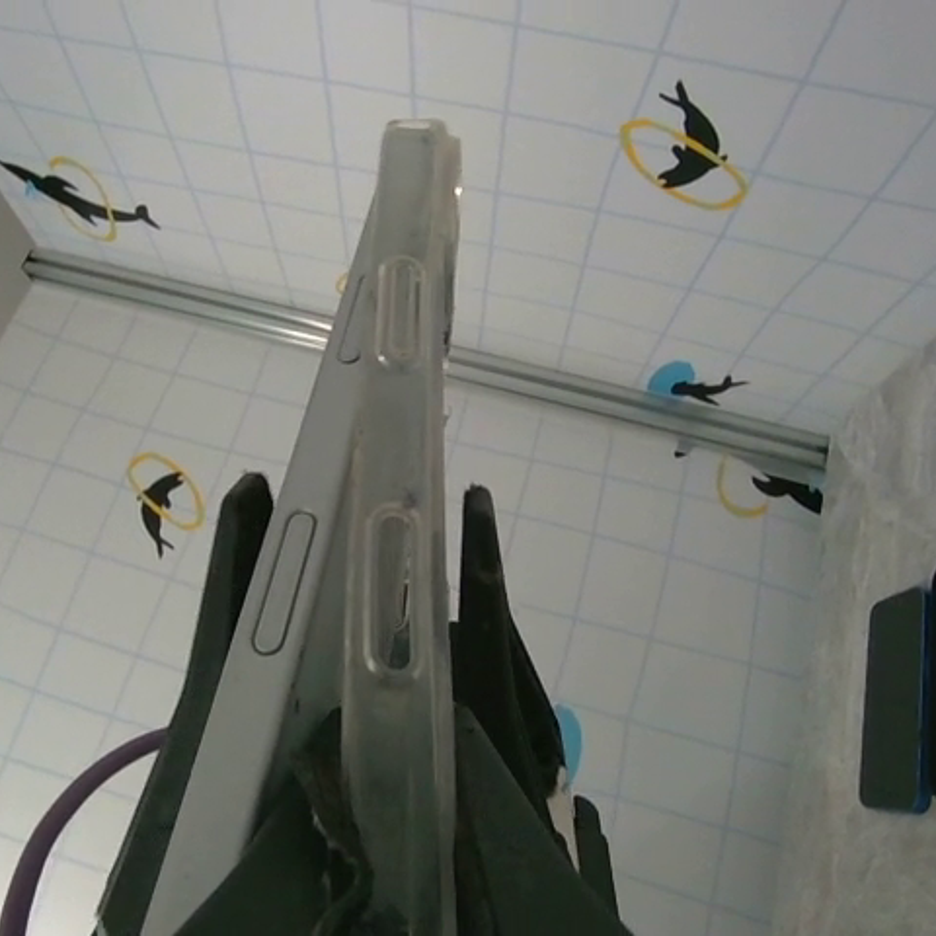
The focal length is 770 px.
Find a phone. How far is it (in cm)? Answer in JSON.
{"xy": [896, 691], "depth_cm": 51.1}
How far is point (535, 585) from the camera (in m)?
0.795
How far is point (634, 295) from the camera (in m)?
0.699
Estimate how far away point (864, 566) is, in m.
0.620
